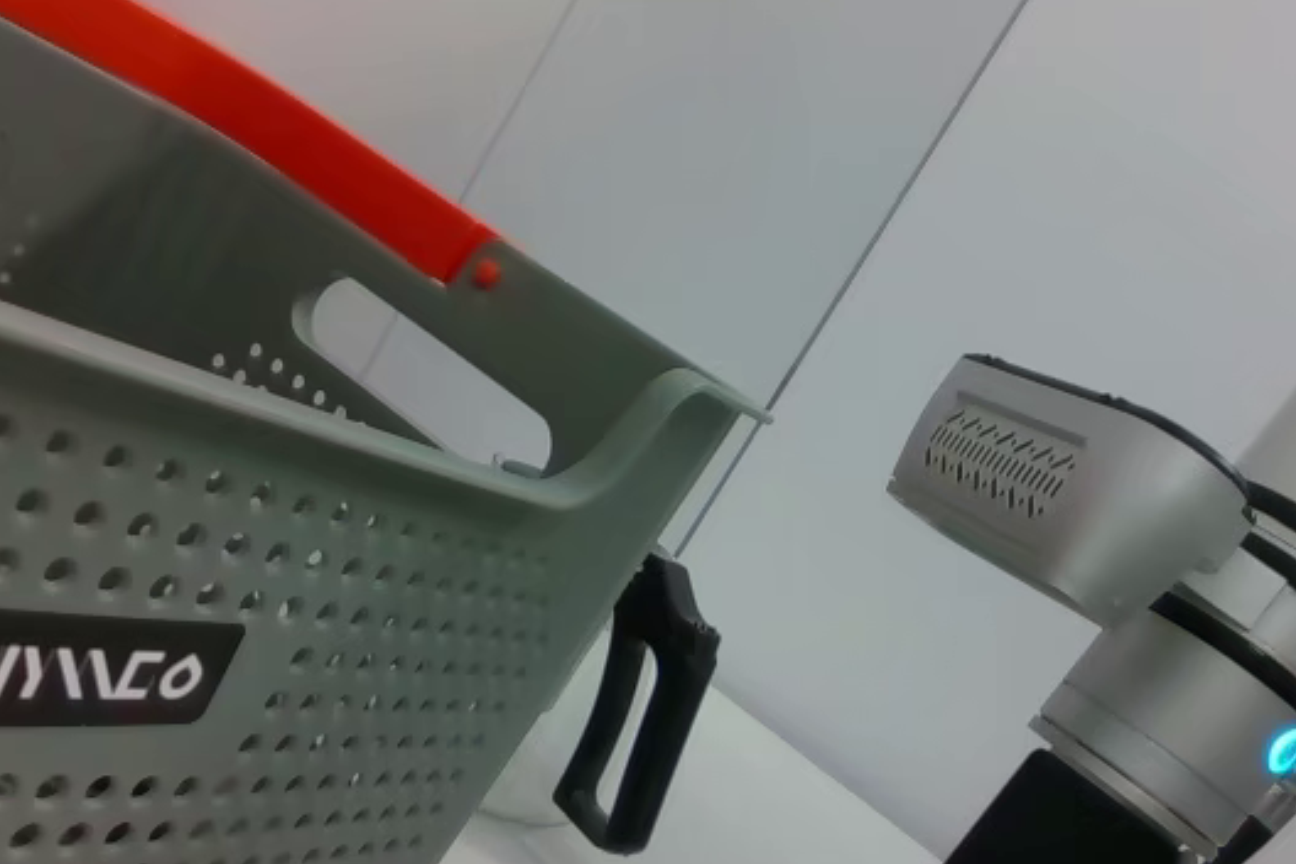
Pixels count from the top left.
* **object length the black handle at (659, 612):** 0.11 meters
